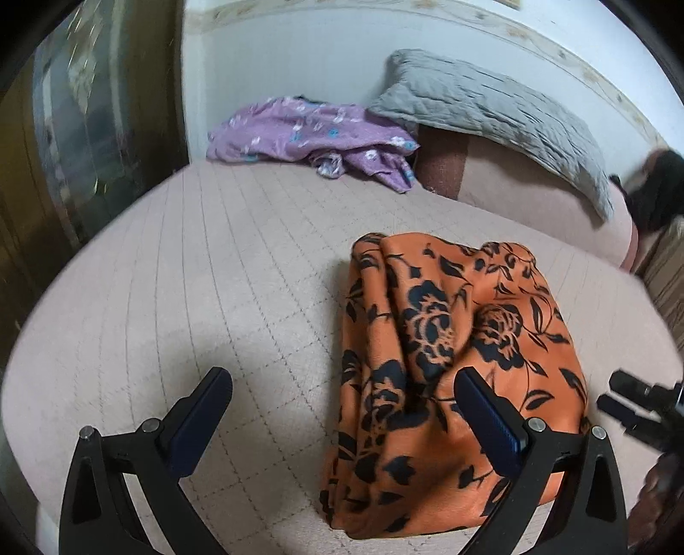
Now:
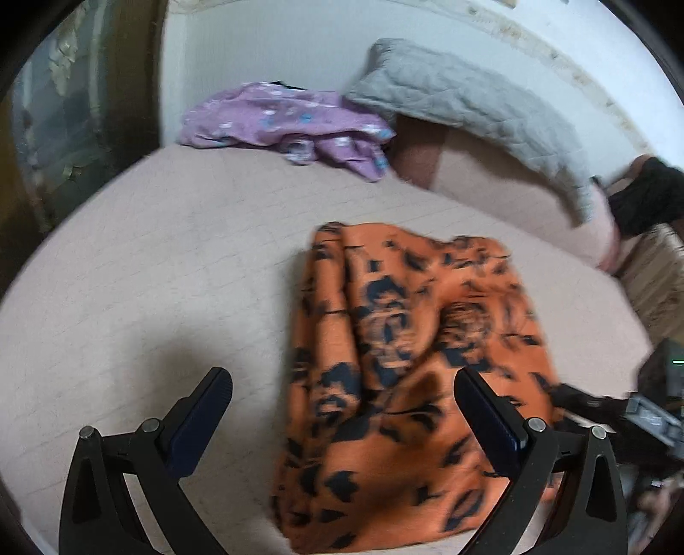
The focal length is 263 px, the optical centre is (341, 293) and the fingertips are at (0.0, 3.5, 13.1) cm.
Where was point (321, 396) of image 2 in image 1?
[374, 391]
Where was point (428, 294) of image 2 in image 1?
[463, 297]
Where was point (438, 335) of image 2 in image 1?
[474, 334]
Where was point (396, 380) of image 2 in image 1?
[439, 374]
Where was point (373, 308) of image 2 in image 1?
[418, 310]
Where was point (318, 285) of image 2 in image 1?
[366, 291]
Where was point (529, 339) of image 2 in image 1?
[556, 337]
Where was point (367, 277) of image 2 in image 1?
[408, 282]
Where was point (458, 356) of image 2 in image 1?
[493, 352]
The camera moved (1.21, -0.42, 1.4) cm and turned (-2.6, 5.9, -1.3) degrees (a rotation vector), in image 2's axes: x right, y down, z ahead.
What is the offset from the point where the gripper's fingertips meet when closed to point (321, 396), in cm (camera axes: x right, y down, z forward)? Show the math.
In image 1: (374, 391)
Lens distortion: too large to triangulate
Estimated depth ≈ 12.7 cm
Right of the camera ≈ -1.0 cm
Down from the camera ≈ 5.3 cm
From the fingertips = (right, down, depth) - fingertips = (-1.0, 5.3, 12.7) - (0.0, 3.5, 13.1) = (-1.0, 1.8, -0.4) cm
Between the fingers? maybe
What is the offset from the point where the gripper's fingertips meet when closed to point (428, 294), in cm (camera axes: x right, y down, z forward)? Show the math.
In image 1: (463, 297)
Lens distortion: small
Without the rotation = (463, 297) rotated by (2.6, -5.9, 1.3) degrees = (432, 287)
Shift in y = 287 - 294 = -7 px, too small to triangulate
Estimated depth ≈ 16.5 cm
Right of the camera = (x - centre x) · depth / focal length = (428 - 341) · 16.5 / 263 = 5.5 cm
Down from the camera = (y - centre y) · depth / focal length = (294 - 293) · 16.5 / 263 = 0.1 cm
From the fingertips = (right, down, depth) - fingertips = (5.5, 0.1, 16.5) - (0.0, 3.5, 13.1) = (5.5, -3.4, 3.4) cm
Between the fingers? no
